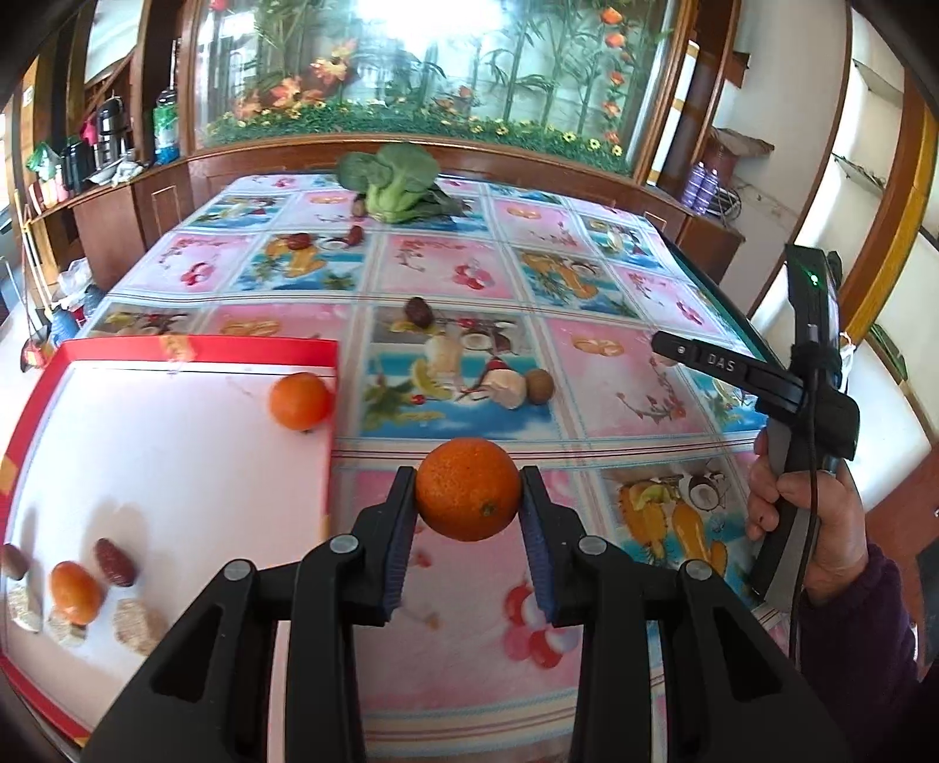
Since the red-rimmed tray seen at <187, 454> won't move, the orange seen at <468, 486> must go to the left in the image to meet it.
toward the red-rimmed tray seen at <187, 454>, the camera-relative depth direction for the orange seen at <468, 486>: farther
